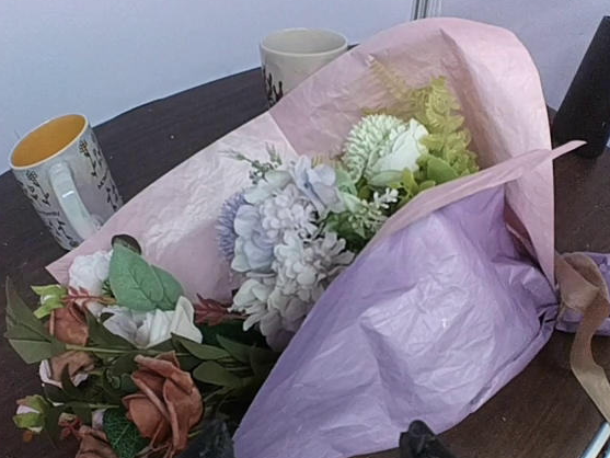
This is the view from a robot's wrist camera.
depth to pixel (x=34, y=93) ... 0.444 metres
lens-to-pixel (x=87, y=45) distance ... 0.455 metres
pixel (x=481, y=352) depth (from camera) ... 0.196 metres
